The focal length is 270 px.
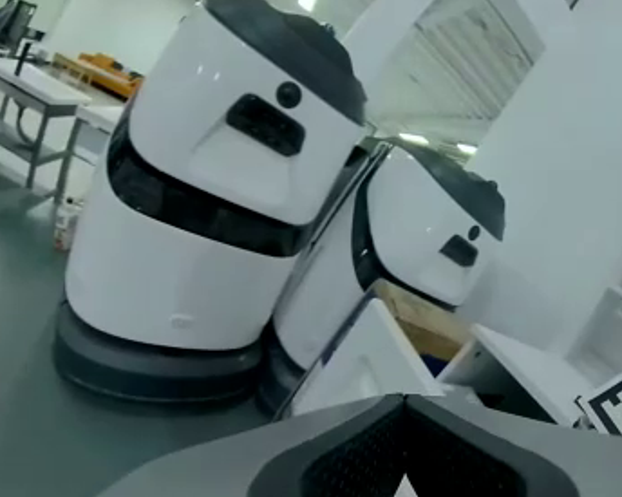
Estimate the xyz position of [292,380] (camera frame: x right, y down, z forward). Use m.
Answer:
(-0.076, 0.417, 0.844)

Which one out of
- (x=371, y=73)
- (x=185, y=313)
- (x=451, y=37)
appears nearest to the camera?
(x=185, y=313)

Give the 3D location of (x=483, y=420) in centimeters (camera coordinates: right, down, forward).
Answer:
(5.4, 5.9, 6.9)

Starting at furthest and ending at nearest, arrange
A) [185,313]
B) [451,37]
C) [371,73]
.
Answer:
[451,37] > [371,73] > [185,313]

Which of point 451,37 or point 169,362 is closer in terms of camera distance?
point 169,362

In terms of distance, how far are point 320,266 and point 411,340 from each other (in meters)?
0.447

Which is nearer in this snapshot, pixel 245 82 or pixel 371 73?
pixel 245 82

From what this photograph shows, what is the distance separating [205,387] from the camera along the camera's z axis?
72.6 cm

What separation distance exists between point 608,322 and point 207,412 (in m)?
1.172

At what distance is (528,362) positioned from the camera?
332 millimetres

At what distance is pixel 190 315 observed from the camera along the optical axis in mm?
676

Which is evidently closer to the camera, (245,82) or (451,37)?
(245,82)

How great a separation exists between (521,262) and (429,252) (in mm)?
459

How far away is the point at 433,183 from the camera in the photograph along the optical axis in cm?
68.2

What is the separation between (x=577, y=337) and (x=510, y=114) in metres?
1.283

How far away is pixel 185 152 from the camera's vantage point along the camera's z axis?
521 mm

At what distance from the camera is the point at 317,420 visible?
86 mm

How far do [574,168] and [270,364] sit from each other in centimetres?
134.8

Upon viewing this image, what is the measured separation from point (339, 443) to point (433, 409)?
3.8 cm

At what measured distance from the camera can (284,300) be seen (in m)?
0.984

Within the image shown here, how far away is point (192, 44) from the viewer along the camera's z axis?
1.465 ft

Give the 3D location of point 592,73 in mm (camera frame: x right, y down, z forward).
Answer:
(1209, -876, 705)

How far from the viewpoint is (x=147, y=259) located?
586 mm
